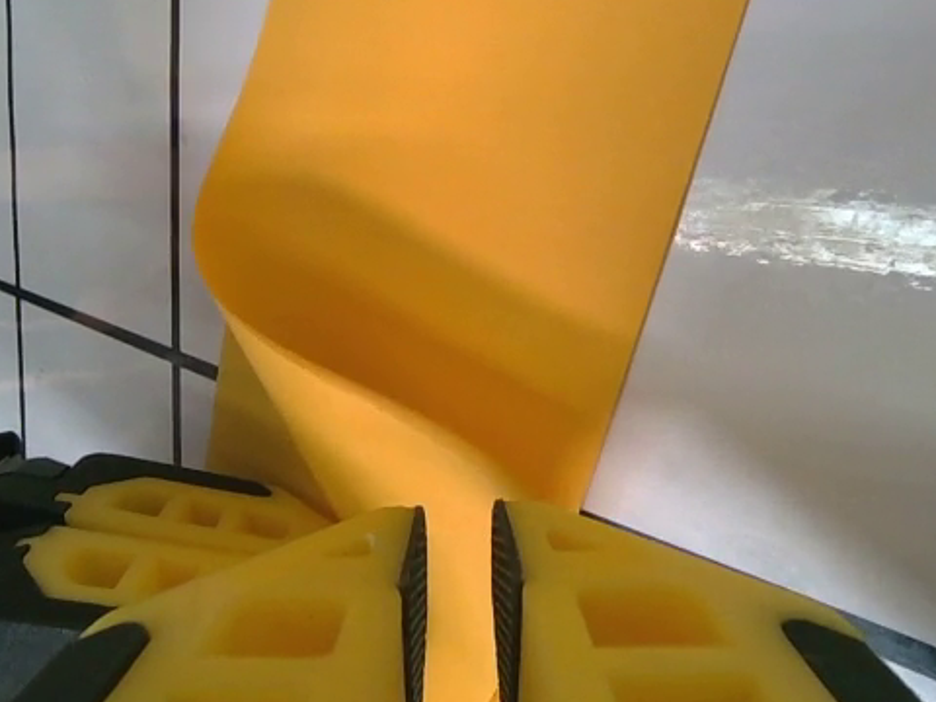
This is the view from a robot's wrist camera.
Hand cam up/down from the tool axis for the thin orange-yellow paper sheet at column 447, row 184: up
